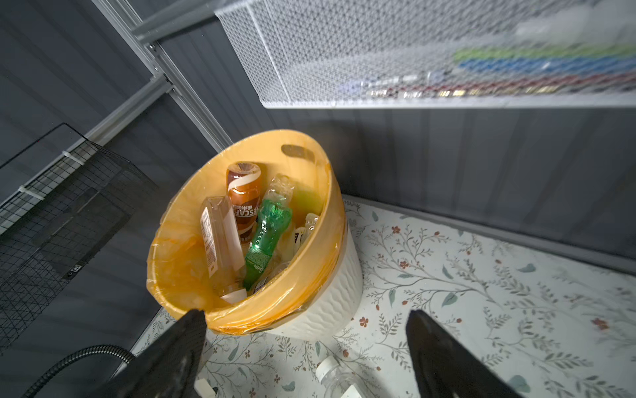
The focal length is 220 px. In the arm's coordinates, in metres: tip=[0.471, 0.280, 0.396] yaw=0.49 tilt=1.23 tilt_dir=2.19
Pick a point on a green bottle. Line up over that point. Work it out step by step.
Green bottle: pixel (275, 213)
Where the gripper would land: (392, 391)
Gap right in the picture ≈ -0.112 m
Gap up in the picture ≈ 0.191 m
Picture right, in the arm's axes = (cos(yaw), sin(yaw)) = (cos(0.49), sin(0.49)) = (0.882, 0.471)
Picture up, in the arm's axes = (-sin(yaw), cos(yaw)) = (-0.471, 0.882)
Move = gap right × picture right + gap up × picture up = -0.112 × (0.882, 0.471) + 0.191 × (-0.471, 0.882) = (-0.189, 0.116) m
Goal = tip + move = (0.471, 0.280) + (-0.189, 0.116) = (0.282, 0.396) m
Length of the move = √((-0.189)² + 0.116²) = 0.222 m
Lined up to begin with (within 0.02 m)? 0.222 ≥ 0.02, so no
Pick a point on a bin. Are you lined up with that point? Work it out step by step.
Bin: pixel (305, 304)
Where the gripper would land: (392, 391)
Gap right in the picture ≈ -0.058 m
Gap up in the picture ≈ 0.057 m
Picture right, in the arm's axes = (cos(yaw), sin(yaw)) = (cos(0.49), sin(0.49)) = (0.882, 0.471)
Picture up, in the arm's axes = (-sin(yaw), cos(yaw)) = (-0.471, 0.882)
Move = gap right × picture right + gap up × picture up = -0.058 × (0.882, 0.471) + 0.057 × (-0.471, 0.882) = (-0.078, 0.023) m
Goal = tip + move = (0.471, 0.280) + (-0.078, 0.023) = (0.393, 0.303) m
Length of the move = √((-0.078)² + 0.023²) = 0.081 m
Lined up (within 0.02 m)? 0.081 ≥ 0.02, so no
